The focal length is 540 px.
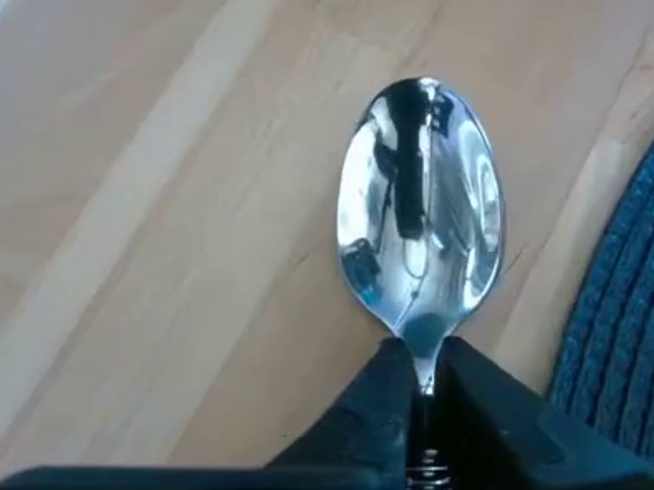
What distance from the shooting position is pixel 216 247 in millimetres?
111

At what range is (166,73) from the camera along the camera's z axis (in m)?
0.120

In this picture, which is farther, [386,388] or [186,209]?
[186,209]

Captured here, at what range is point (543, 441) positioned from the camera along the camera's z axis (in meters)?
0.062

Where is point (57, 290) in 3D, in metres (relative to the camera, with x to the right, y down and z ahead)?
(-0.054, 0.009, 0.112)

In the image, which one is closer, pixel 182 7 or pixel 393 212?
pixel 393 212

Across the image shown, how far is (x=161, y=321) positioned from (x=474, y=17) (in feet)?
0.302

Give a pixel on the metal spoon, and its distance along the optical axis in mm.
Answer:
[419, 209], 100 mm

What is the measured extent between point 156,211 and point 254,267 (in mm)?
24

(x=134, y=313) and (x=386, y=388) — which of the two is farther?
(x=134, y=313)

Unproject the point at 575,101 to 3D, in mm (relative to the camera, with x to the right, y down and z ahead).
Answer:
(52, -30, 110)

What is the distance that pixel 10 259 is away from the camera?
0.375 feet

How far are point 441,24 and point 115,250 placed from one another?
0.084 metres

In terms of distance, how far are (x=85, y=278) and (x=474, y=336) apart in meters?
0.079

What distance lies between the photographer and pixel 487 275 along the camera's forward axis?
0.100m

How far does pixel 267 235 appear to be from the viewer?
4.34 inches

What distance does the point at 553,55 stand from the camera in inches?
4.43

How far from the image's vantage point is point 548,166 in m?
0.108
